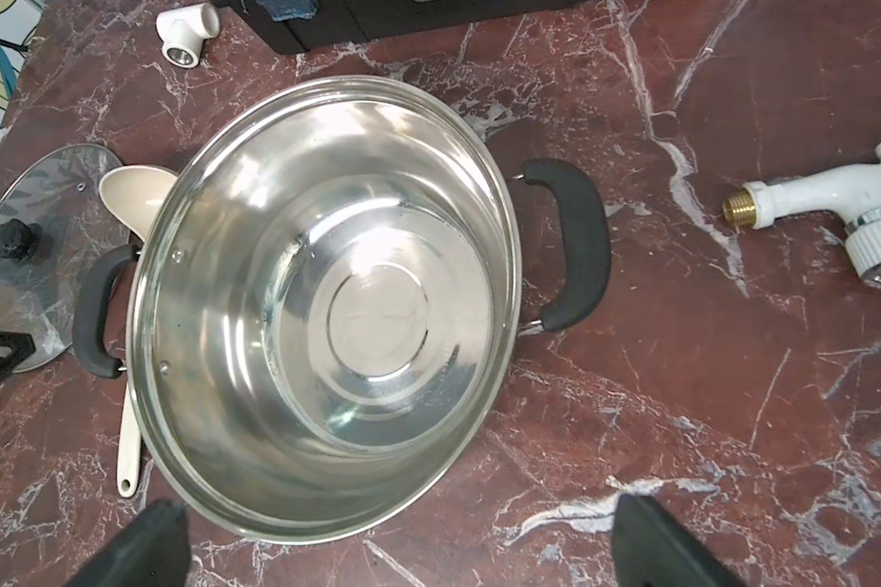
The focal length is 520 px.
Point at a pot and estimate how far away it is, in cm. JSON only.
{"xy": [324, 304], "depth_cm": 42.9}
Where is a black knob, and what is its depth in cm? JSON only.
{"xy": [18, 237], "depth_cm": 53.3}
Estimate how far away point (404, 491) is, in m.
0.253
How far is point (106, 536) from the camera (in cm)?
43.2
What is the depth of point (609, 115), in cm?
39.2
